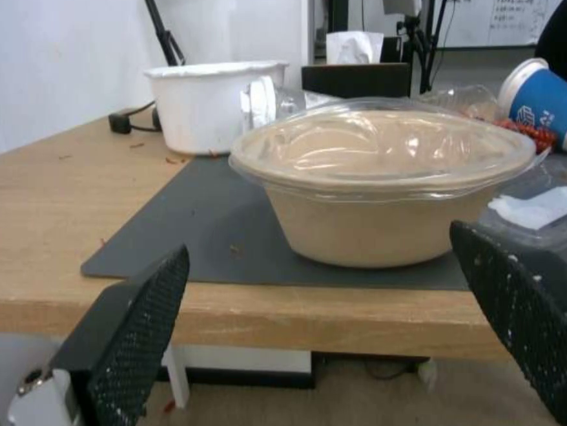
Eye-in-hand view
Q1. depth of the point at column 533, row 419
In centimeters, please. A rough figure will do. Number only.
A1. 98

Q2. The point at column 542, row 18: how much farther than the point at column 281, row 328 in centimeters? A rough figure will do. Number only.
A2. 199

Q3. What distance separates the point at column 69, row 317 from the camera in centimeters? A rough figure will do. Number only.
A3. 22

